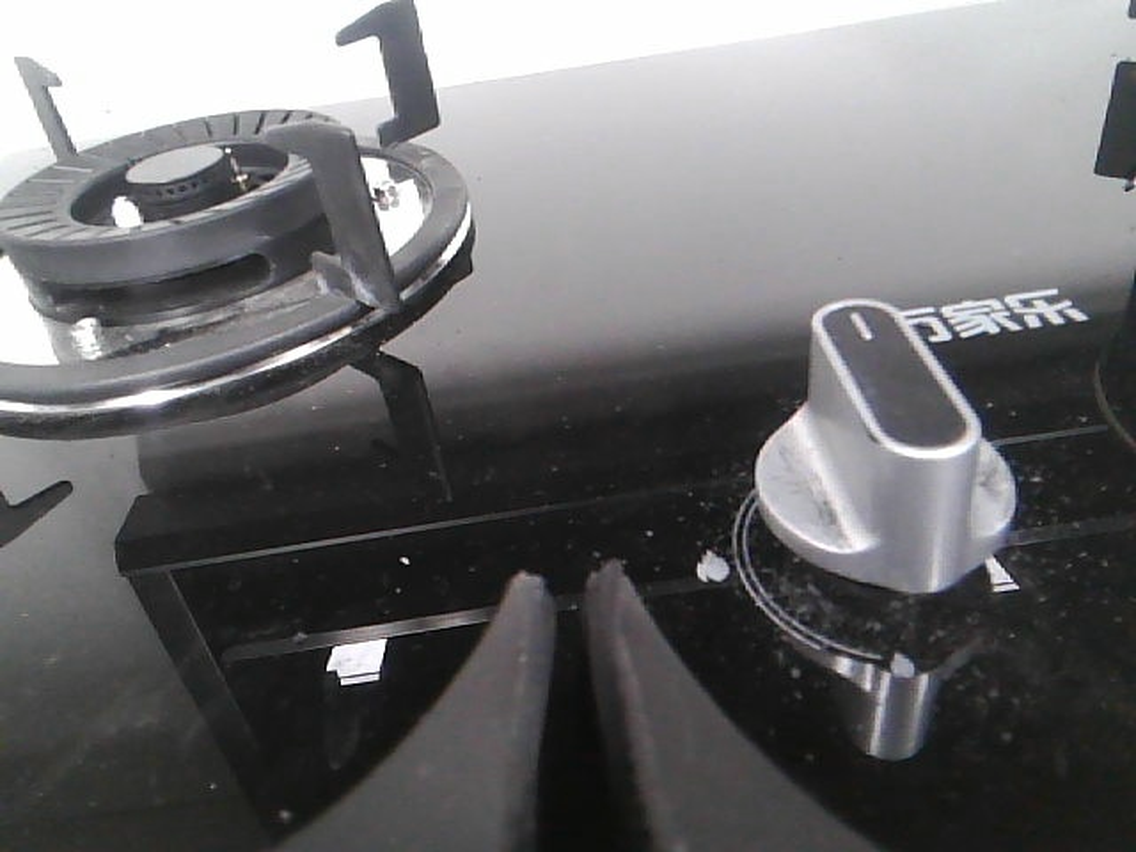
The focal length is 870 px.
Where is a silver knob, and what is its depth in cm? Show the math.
Location: (883, 465)
Edge pixels: (850, 577), (937, 359)
Apparent size = √((937 − 850)² + (577 − 359)²) = 235 px
Real size ≈ 3.8 cm
Depth = focal length × real size / apparent size = 870 × 3.8 / 235 = 14.1 cm
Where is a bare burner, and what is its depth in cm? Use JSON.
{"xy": [180, 213], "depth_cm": 30.6}
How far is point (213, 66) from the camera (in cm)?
53.8
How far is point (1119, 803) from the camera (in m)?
0.120
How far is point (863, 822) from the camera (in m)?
0.122
